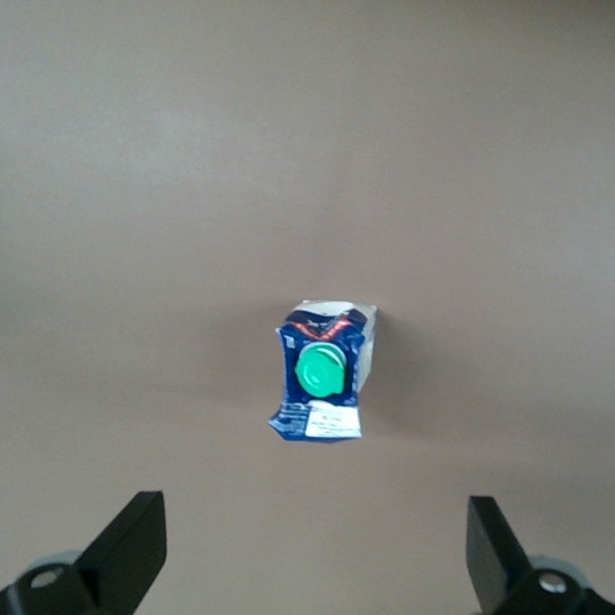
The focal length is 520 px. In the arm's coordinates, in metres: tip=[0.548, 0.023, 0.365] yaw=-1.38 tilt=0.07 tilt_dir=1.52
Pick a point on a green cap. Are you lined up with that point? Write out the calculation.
Green cap: pixel (320, 365)
Going straight down, the gripper lands at: (354, 384)
Offset right in the image ≈ -0.022 m
Offset up in the image ≈ 0.014 m
Image right, in the arm's axes = (cos(yaw), sin(yaw)) = (cos(-1.38), sin(-1.38)) = (0.190, -0.982)
Image up, in the arm's axes = (-sin(yaw), cos(yaw)) = (0.982, 0.190)
Move = offset right * image right + offset up * image up = -0.022 * (0.190, -0.982) + 0.014 * (0.982, 0.190) = (0.010, 0.024) m
New position = tip + move = (0.548, 0.023) + (0.010, 0.024) = (0.558, 0.047) m
Length of the move = sqrt(0.010^2 + 0.024^2) = 0.026 m
Lined up (within 0.02 m)? 0.026 >= 0.02, so no
